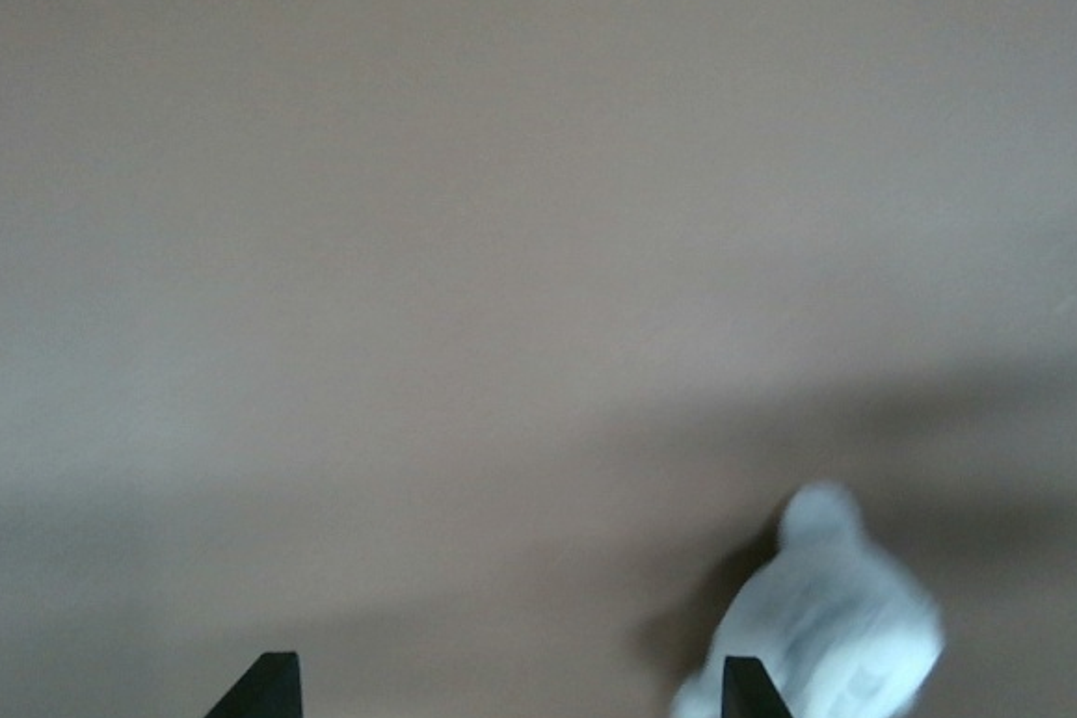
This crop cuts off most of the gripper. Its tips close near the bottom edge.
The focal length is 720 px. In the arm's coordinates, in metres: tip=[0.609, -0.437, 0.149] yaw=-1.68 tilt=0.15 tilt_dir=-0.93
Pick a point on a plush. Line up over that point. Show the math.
Plush: at (841, 625)
Going straight down, the gripper lands at: (495, 573)
Error right in the image ≈ 0.123 m
Error up in the image ≈ -0.012 m
Image right, in the arm's axes = (cos(yaw), sin(yaw)) = (cos(-1.68), sin(-1.68)) = (-0.109, -0.994)
Image up, in the arm's axes = (-sin(yaw), cos(yaw)) = (0.994, -0.109)
Move = error right × image right + error up × image up = 0.123 × (-0.109, -0.994) + (-0.012) × (0.994, -0.109) = (-0.025, -0.121) m
New position = tip + move = (0.609, -0.437) + (-0.025, -0.121) = (0.584, -0.558) m
Distance to move = √((-0.025)² + (-0.121)²) = 0.124 m
Lined up already (within 0.02 m)? 0.124 ≥ 0.02, so no
